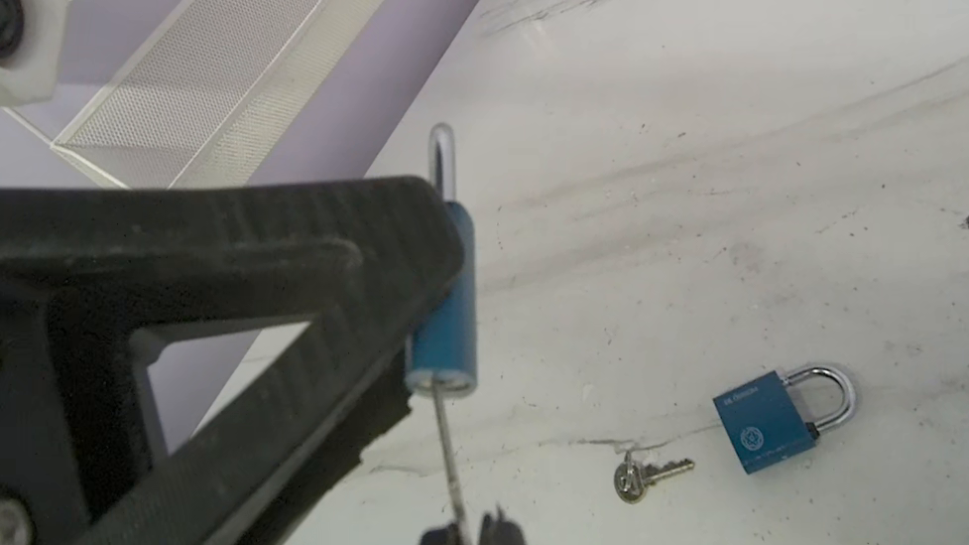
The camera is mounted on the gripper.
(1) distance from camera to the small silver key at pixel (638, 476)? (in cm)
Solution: Approx. 35.4 cm
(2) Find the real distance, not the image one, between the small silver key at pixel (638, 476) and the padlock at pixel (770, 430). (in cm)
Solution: Approx. 7.3 cm
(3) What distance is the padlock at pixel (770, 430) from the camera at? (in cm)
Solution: Approx. 32.0 cm
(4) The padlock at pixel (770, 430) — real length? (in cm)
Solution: Approx. 6.6 cm
